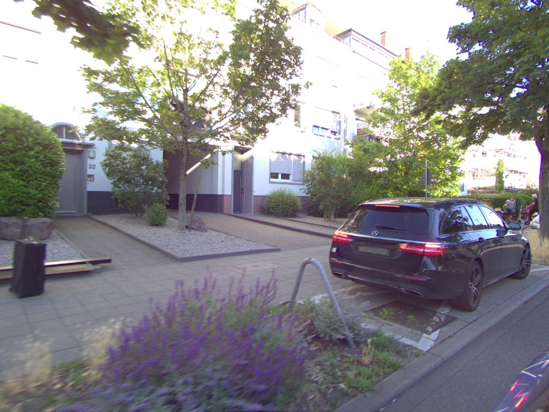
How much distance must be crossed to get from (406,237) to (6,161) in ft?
29.6

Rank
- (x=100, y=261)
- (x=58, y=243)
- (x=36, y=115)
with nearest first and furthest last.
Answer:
1. (x=100, y=261)
2. (x=58, y=243)
3. (x=36, y=115)

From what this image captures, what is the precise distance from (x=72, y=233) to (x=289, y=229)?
7.17 meters

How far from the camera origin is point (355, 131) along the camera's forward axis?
2324cm

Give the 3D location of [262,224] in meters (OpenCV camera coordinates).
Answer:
(-0.49, 0.70, 13.58)

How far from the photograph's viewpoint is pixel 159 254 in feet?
24.0

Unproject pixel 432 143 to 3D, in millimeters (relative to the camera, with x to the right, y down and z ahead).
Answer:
(8956, -3431, 19813)

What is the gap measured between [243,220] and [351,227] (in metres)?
9.62

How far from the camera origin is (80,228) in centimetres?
971

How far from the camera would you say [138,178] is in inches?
541

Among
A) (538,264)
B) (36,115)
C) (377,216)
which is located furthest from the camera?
(36,115)

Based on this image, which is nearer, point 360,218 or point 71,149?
point 360,218

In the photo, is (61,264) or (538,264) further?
(538,264)

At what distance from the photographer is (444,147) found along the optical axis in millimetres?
18427

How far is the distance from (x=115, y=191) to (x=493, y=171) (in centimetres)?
4126

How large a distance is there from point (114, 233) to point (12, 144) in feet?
10.6

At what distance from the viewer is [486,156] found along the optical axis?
3984cm

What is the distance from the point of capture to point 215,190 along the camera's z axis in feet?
54.2

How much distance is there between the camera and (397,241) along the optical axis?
4474mm

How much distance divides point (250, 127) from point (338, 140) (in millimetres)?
14425

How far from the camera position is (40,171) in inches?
344

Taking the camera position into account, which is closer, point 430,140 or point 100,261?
point 100,261

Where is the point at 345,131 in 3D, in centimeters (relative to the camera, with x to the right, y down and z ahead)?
(467, -473, 2275)
